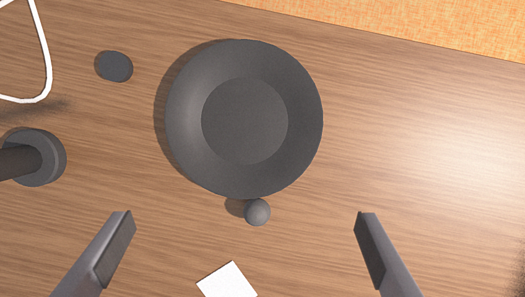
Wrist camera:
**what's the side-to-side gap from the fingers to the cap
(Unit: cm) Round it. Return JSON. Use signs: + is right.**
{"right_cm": -21}

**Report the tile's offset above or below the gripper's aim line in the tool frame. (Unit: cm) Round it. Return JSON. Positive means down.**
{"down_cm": 33}

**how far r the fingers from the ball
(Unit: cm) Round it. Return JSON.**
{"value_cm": 27}

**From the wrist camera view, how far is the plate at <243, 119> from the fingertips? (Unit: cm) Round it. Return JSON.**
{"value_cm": 29}

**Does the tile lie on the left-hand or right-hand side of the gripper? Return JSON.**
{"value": "left"}

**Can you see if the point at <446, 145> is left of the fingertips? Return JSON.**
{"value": false}

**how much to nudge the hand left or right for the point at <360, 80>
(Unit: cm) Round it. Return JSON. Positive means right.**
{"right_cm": 16}

